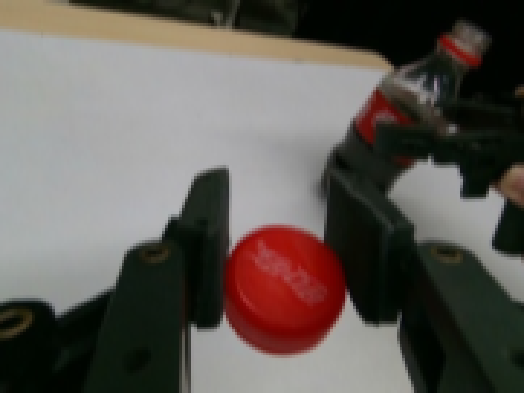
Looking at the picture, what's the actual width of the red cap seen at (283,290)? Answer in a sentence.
I'd put it at 0.030 m.
